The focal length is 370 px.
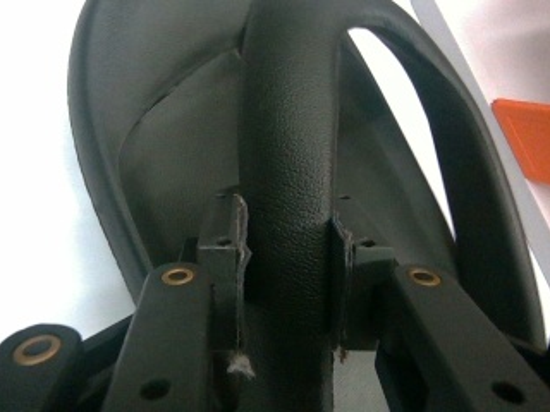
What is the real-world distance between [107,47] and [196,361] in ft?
0.33

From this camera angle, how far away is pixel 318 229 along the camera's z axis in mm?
87

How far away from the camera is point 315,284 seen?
0.285ft

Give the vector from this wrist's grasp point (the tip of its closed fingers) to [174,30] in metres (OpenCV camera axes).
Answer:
(-0.035, -0.070, 0.014)

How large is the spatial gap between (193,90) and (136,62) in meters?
0.02

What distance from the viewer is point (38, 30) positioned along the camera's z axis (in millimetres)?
147

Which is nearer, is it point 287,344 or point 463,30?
point 287,344

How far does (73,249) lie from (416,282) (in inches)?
4.60

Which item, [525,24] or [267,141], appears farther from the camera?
[525,24]

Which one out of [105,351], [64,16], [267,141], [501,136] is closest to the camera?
[105,351]

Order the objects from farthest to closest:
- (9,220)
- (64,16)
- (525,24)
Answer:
(525,24), (64,16), (9,220)

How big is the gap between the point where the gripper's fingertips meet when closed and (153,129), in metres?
0.05

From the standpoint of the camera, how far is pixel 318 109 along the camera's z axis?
0.286 ft

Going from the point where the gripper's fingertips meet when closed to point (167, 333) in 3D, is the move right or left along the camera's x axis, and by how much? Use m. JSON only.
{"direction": "left", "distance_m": 0.017}

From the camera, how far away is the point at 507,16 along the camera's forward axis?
203 millimetres

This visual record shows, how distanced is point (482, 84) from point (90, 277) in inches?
7.55

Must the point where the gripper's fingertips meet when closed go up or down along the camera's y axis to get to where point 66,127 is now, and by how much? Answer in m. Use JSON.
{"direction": "up", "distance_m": 0.039}

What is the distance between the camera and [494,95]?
0.605 feet

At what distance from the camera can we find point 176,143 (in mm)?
120

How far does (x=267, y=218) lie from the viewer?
0.09 meters

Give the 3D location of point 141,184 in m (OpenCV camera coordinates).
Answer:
(-0.040, -0.006, 0.109)

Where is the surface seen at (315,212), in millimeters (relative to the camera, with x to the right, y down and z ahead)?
(9, 1, 86)

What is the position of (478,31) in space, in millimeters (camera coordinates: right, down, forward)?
(101, -87, 194)

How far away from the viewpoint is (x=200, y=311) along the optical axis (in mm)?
62

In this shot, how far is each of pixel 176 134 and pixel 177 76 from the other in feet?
0.08

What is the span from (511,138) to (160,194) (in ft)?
0.51

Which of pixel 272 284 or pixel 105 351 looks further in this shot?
pixel 272 284
